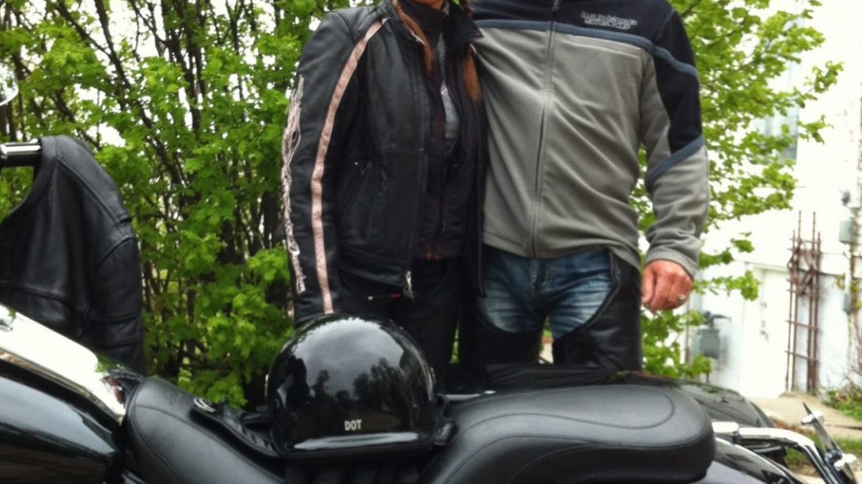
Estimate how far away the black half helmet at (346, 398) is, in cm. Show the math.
Endpoints: (266, 390), (436, 390)
Actual span ≈ 25.3 cm
Span in pixels = 436 - 266 = 170 px
Focal length ≈ 1090 px
Depth = focal length × actual span / span in pixels = 1090 × 25.3 / 170 = 162.2 cm
